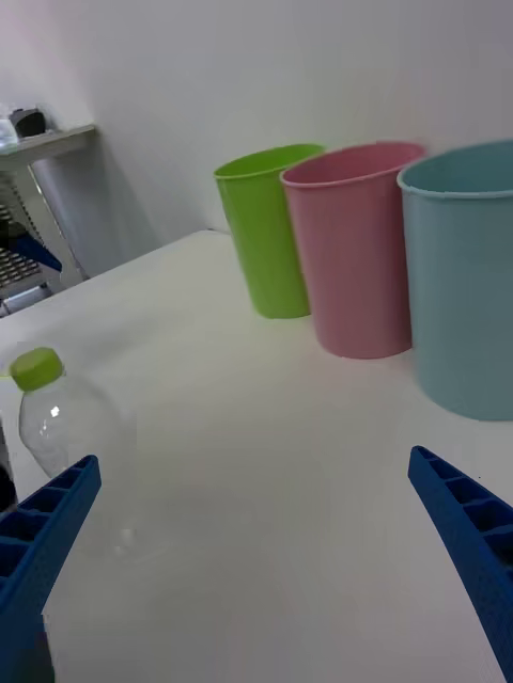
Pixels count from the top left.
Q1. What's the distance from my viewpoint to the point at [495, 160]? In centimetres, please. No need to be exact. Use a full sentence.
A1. From the viewpoint of this photo, the point at [495, 160] is 40 centimetres away.

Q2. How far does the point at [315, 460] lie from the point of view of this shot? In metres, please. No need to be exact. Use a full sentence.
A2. The point at [315, 460] has a depth from the camera of 0.41 metres.

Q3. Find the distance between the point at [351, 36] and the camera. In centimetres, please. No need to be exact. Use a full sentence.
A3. The point at [351, 36] sits 57 centimetres from the camera.

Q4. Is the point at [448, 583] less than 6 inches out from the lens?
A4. no

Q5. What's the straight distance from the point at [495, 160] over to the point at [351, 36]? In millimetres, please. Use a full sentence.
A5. distance from the point at [495, 160] to the point at [351, 36] is roughly 310 millimetres

